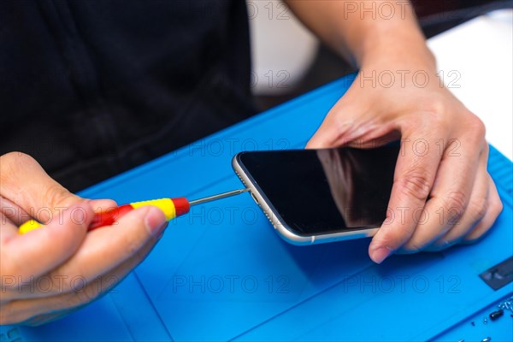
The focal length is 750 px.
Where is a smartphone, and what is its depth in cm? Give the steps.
Pixel: (321, 191)
Edges: (243, 182), (390, 192)
Size in the image = sqrt((390 - 243)^2 + (192 - 182)^2) = 147 px
Physical size: about 9.5 cm
Distance = focal length * physical size / size in the image = 750 * 9.5 / 147 = 48.5 cm
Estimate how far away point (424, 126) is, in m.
0.51
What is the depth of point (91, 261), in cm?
40.5
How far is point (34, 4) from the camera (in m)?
0.53
